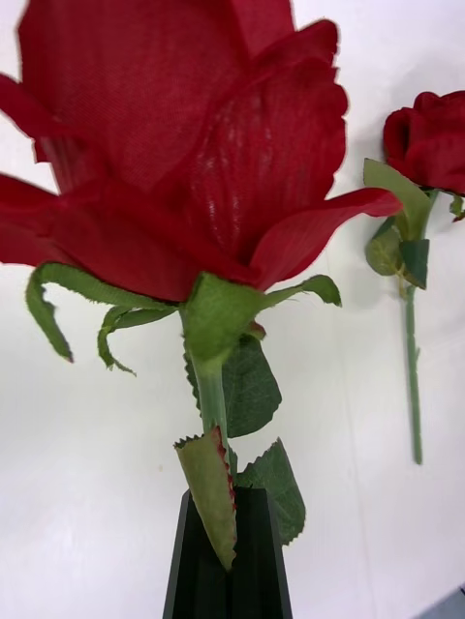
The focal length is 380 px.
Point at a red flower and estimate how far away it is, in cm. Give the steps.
Position in the image: (430, 142)
Opposite edges: (424, 92), (424, 185)
Size in the image = 185 - 92 = 93 px
True size ≈ 6.1 cm
Depth = focal length * true size / size in the image = 380 * 6.1 / 93 = 24.9 cm
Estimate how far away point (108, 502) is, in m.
0.26
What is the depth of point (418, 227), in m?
0.27
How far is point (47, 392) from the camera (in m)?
0.23
